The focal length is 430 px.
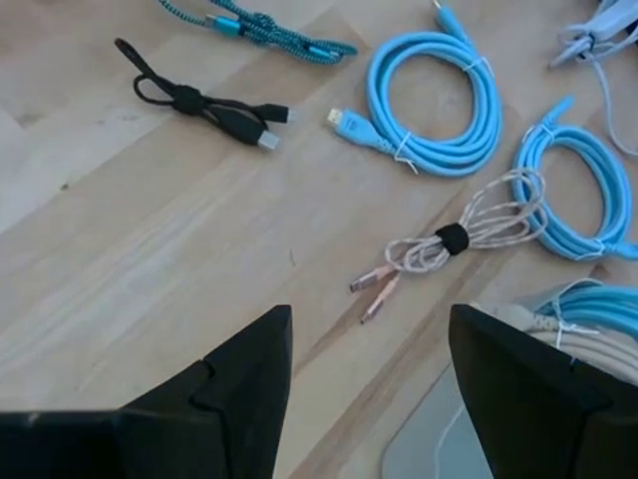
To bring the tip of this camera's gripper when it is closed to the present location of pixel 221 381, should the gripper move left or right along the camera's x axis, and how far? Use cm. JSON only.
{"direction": "left", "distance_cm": 2.8}

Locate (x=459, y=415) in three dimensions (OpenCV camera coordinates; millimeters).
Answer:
(106, 133, 319)

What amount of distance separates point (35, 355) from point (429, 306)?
0.266m

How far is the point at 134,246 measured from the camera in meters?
0.283

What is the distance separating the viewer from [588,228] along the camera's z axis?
1.299 feet

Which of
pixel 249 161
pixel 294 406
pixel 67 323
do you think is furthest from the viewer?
pixel 249 161

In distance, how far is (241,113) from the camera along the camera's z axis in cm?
31.1

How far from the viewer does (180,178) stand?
11.85 inches

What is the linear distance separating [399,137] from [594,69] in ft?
0.872

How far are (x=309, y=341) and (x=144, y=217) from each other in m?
0.140

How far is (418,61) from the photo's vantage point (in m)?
0.381

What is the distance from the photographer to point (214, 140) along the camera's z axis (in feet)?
1.029

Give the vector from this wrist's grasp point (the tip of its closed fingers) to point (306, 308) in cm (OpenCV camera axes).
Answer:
(-2.2, 2.8, 19.7)

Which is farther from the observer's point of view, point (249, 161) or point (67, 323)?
point (249, 161)

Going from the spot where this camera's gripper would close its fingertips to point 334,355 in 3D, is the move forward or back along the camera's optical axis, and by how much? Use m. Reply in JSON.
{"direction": "forward", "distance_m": 0.195}

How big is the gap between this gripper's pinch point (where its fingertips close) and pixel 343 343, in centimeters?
20.6

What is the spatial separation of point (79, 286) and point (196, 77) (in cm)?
16.8

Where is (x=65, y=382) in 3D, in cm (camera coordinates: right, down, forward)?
(-15.0, 8.5, 25.6)

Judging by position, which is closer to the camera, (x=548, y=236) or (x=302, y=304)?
(x=302, y=304)

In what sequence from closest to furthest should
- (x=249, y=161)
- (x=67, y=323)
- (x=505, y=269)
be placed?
(x=67, y=323) → (x=249, y=161) → (x=505, y=269)

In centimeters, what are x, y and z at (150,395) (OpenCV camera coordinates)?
(-2.5, 2.3, 6.4)

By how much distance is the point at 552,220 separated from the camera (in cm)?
35.7

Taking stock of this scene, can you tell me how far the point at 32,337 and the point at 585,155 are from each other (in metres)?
0.472

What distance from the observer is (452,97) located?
38.4 centimetres

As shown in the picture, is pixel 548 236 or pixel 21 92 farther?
pixel 548 236

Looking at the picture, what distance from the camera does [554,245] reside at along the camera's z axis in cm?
36.4

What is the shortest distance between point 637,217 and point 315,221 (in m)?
0.334
